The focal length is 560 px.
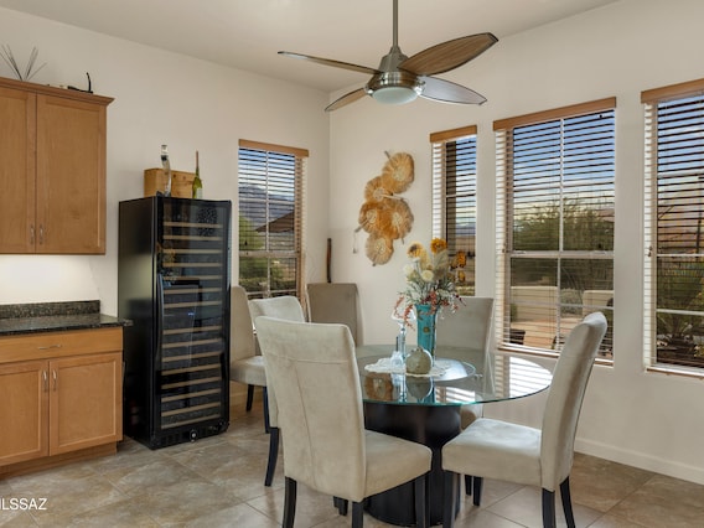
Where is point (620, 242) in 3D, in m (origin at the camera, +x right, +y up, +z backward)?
(1.75, 0.14, -3.71)

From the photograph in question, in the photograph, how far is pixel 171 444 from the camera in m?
3.90

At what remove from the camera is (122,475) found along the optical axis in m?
3.37

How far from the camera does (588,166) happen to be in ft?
12.8

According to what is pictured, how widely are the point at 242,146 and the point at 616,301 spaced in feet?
10.8

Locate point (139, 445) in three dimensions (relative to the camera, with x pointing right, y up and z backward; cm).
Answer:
(-149, -128, -390)

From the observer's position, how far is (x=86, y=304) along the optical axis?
13.4 ft

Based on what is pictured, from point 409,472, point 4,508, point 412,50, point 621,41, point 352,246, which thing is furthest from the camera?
point 352,246

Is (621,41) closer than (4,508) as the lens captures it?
No

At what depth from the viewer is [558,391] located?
2.33 m

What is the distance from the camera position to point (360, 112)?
5.45 meters

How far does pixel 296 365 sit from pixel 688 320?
2.59m

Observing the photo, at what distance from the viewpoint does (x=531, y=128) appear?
4.19 meters

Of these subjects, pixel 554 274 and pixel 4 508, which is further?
pixel 554 274

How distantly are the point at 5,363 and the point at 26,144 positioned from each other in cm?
138

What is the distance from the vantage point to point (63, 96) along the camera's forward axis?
12.1 ft

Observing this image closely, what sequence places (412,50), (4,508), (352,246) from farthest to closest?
(352,246) → (412,50) → (4,508)

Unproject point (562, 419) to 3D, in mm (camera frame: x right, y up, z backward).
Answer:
(864, -640, -2333)

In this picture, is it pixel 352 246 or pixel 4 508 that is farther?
pixel 352 246

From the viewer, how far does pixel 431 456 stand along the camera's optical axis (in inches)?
101

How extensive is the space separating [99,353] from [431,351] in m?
2.16

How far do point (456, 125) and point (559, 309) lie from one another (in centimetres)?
169

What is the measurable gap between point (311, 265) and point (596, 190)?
2736mm
